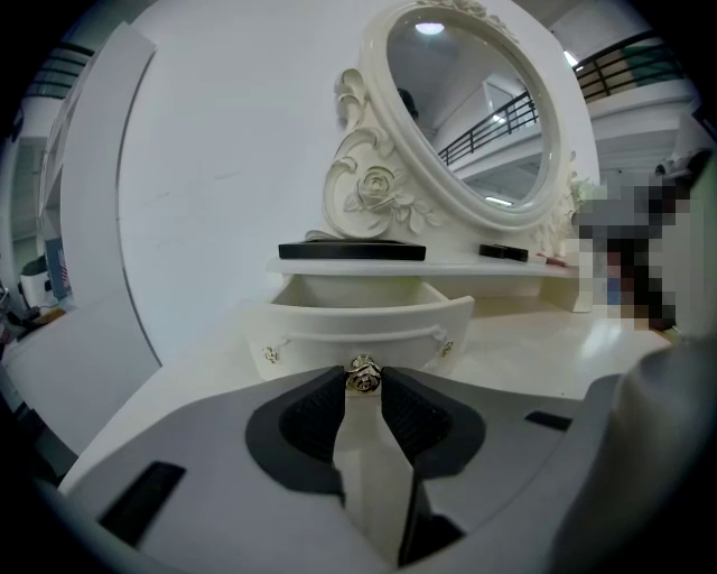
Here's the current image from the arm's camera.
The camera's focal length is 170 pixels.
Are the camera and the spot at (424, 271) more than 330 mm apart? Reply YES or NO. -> NO
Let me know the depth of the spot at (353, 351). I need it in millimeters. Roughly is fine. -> By my estimate, the spot at (353, 351) is 102 mm from the camera.
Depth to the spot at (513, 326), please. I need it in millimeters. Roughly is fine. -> The photo places the spot at (513, 326) at a depth of 203 mm.
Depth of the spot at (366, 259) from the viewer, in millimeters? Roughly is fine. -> Relative to the camera, the spot at (366, 259) sits at a depth of 169 mm.
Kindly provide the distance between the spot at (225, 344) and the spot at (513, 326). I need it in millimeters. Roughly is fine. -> Taking depth into account, the spot at (225, 344) and the spot at (513, 326) are 393 mm apart.
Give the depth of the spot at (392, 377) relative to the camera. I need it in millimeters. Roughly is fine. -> The spot at (392, 377) is at a depth of 87 mm.
